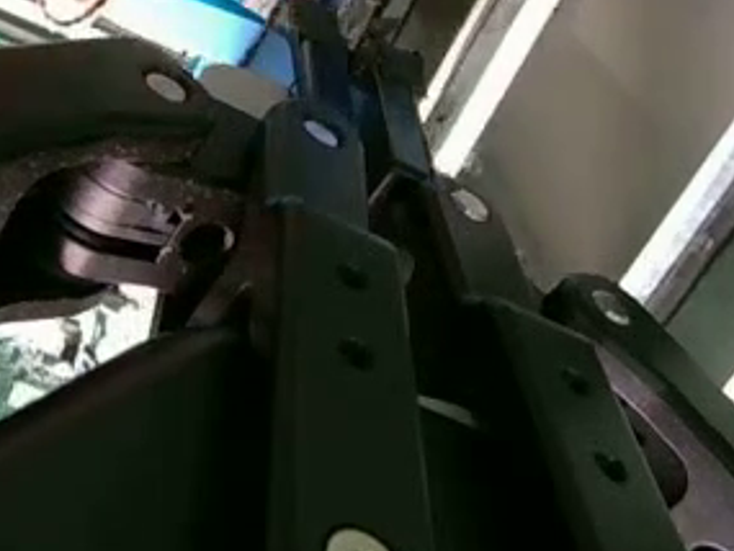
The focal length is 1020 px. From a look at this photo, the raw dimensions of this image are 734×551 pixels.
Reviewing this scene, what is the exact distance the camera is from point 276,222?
9.6cm

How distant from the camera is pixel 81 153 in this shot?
3.83 inches

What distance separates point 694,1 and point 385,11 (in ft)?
0.334

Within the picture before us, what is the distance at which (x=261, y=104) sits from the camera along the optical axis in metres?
0.129

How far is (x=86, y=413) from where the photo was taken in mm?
76

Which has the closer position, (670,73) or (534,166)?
(670,73)

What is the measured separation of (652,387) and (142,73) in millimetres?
66

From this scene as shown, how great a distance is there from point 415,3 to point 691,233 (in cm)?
6.6

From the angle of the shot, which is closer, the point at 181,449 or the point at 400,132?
the point at 181,449

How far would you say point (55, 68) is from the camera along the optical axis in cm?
10.1

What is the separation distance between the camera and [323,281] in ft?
0.297

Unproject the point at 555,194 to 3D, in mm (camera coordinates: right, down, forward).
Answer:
(52, -23, 291)

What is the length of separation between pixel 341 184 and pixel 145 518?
0.168 feet

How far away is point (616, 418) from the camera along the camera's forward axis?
0.320 feet

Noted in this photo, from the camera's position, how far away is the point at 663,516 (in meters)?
0.089

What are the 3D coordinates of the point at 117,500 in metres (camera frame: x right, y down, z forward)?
(-0.017, 0.015, 0.071)

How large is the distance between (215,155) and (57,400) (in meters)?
0.043

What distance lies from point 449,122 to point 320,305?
0.370 feet

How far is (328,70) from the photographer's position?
13.9 cm

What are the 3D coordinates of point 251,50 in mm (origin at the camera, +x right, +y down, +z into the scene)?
(-18, -35, 157)

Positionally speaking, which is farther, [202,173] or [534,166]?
[534,166]

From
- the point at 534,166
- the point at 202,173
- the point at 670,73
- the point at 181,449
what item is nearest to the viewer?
the point at 181,449

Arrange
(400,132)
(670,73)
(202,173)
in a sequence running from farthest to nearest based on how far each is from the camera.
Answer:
1. (670,73)
2. (400,132)
3. (202,173)
